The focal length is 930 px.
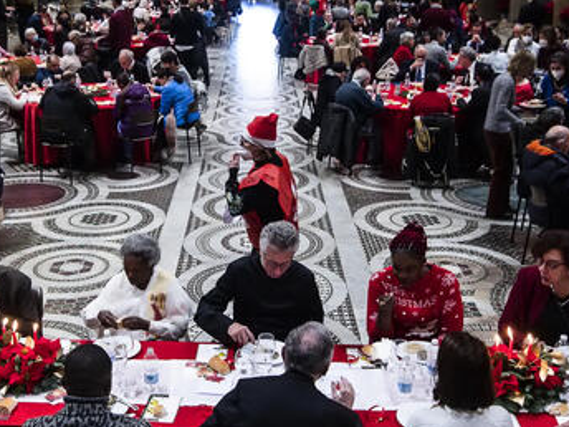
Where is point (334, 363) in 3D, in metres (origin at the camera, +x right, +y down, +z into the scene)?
(0.21, 0.64, 3.98)

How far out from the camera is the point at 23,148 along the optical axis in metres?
10.2

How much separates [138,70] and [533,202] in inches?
245

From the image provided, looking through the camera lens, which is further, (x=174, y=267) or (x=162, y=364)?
(x=174, y=267)

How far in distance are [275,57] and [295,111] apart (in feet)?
18.8

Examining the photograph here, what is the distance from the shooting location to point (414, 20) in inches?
706

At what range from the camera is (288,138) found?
11.5m

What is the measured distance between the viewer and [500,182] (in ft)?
27.0

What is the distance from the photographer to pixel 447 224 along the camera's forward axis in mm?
8151

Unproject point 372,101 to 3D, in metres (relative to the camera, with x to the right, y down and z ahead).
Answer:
(0.89, -1.13, 9.54)

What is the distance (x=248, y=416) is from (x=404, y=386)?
33.5 inches

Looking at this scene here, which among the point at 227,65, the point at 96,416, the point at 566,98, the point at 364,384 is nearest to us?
the point at 96,416

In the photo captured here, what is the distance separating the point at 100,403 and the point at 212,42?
1827 centimetres

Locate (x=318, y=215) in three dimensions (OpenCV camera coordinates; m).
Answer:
(0.30, 0.02, 8.34)

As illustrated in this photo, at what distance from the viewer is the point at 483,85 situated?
957 cm

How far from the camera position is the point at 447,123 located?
352 inches

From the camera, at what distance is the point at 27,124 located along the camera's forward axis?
977cm

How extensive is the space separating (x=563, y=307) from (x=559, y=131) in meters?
2.51

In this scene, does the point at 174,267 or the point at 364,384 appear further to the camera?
the point at 174,267

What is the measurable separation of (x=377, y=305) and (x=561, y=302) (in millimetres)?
836

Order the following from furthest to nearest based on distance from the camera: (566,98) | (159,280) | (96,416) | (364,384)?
(566,98) → (159,280) → (364,384) → (96,416)

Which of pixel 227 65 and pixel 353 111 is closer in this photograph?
pixel 353 111

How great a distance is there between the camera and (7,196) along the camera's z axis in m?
8.94
